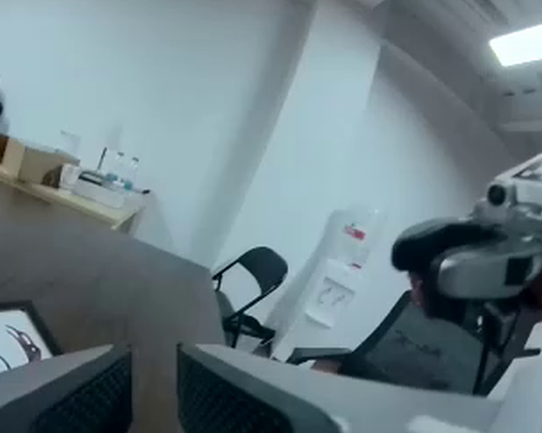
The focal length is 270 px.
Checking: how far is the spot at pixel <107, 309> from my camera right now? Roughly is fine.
0.3 m

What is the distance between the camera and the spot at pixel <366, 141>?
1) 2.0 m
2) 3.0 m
1) 2.0 m

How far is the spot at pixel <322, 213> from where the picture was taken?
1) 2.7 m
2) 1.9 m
2) 1.9 m

